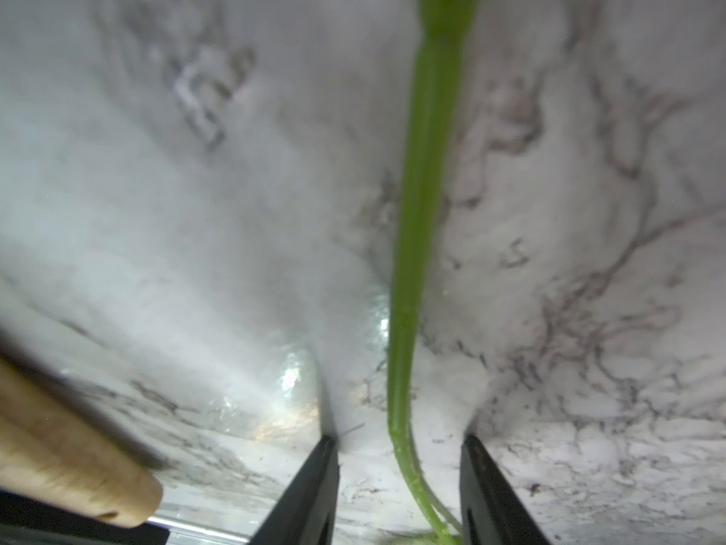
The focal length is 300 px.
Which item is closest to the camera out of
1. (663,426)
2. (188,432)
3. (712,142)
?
(712,142)

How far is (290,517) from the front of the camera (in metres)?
0.064

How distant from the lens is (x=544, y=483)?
3.93 inches

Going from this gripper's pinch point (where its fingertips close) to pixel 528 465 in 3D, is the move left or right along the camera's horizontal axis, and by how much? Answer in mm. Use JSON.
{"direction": "right", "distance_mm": 43}

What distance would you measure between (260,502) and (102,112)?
5.82 inches

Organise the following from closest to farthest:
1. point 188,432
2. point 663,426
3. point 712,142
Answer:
point 712,142 → point 663,426 → point 188,432

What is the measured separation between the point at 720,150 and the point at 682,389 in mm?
53

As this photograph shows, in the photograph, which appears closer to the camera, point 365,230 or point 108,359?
point 365,230

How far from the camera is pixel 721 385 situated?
57 millimetres

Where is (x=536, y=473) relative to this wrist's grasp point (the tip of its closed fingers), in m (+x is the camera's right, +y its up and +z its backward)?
(0.048, -0.010, -0.001)

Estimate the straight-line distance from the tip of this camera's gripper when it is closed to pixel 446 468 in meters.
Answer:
0.020

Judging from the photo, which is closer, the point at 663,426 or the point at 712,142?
the point at 712,142

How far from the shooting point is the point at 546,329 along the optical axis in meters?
0.049

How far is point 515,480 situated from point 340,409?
0.075 m

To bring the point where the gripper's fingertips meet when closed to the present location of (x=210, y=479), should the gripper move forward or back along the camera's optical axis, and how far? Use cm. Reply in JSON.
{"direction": "forward", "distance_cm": 2.2}

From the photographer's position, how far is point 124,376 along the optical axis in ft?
0.239

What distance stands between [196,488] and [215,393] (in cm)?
7.8

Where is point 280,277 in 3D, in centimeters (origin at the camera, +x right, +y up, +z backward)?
(-1.2, -0.1, -4.9)

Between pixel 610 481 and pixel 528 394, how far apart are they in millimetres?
67

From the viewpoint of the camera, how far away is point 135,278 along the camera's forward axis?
0.177 ft

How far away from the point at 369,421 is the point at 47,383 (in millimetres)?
77

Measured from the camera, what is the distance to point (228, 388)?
0.237 feet

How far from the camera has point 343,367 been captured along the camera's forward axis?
0.200ft

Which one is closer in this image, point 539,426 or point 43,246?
point 43,246

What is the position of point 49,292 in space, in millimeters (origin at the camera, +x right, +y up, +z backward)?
(-53, -3, -58)

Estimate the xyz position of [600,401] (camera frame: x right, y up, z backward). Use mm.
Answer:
(52, -27, -61)

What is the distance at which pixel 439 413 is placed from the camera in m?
0.073
